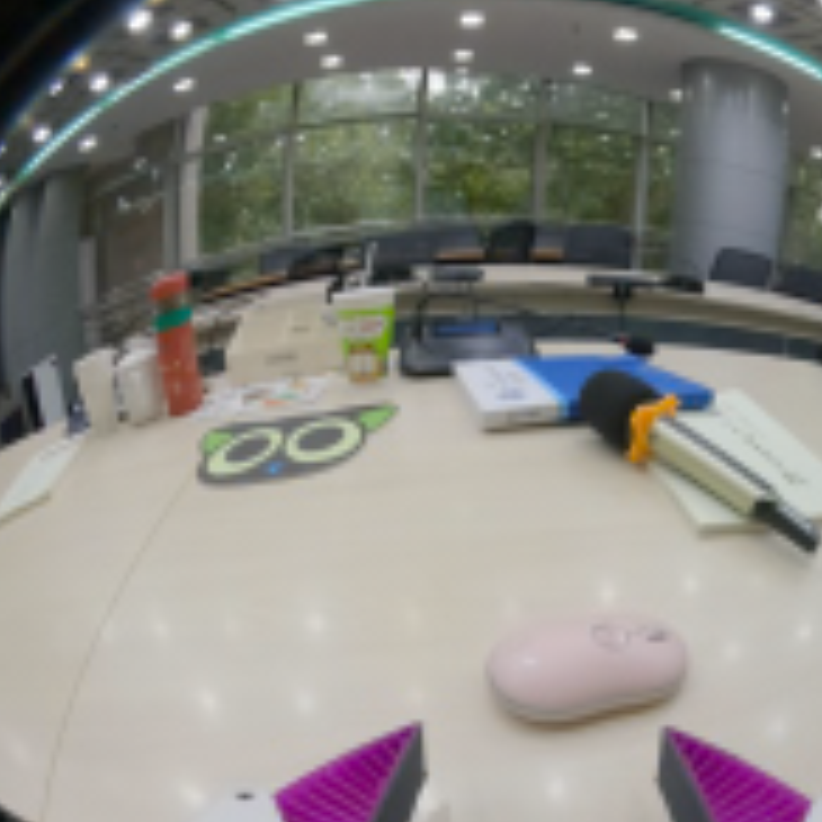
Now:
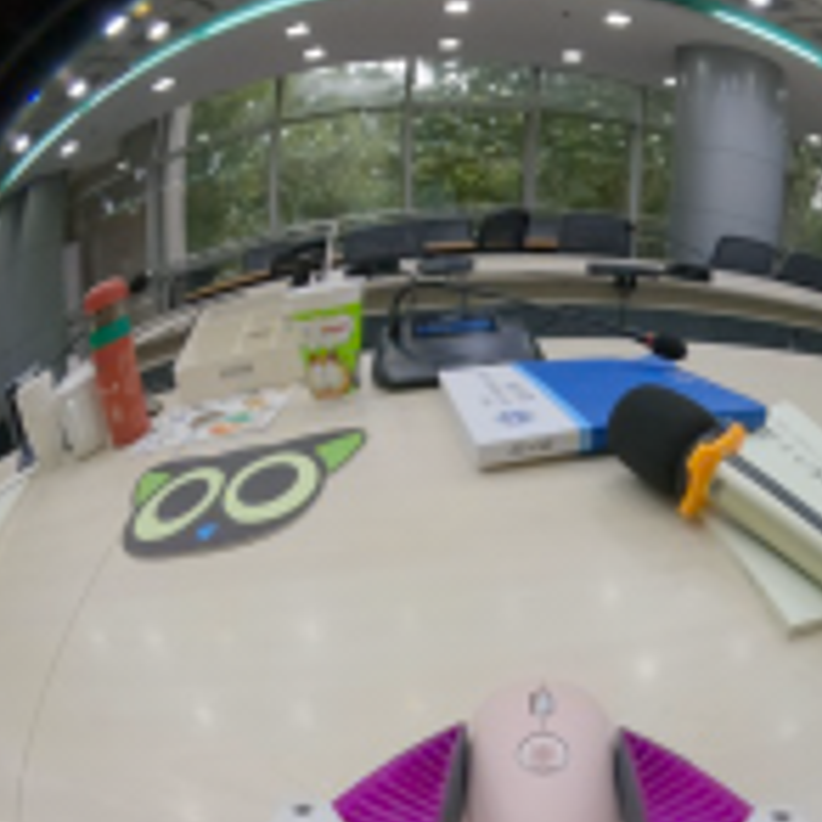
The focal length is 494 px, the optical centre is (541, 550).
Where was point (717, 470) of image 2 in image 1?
[653, 425]
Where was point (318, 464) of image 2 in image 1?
[359, 426]
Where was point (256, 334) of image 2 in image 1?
[298, 329]
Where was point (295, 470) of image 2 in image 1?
[341, 429]
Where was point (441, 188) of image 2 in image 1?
[452, 195]
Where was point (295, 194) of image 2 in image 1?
[306, 198]
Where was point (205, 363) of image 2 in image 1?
[252, 351]
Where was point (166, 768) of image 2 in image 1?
[247, 604]
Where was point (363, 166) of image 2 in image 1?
[374, 171]
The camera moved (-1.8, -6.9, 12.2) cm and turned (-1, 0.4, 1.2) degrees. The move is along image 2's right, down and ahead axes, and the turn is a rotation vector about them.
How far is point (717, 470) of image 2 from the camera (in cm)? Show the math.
Same point in image 1: (653, 425)
Lens distortion: too large to triangulate
Depth by eye ≈ 30.0 cm
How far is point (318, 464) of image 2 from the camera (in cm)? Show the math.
Same point in image 1: (359, 426)
Lens distortion: too large to triangulate
Depth by eye ≈ 38.6 cm
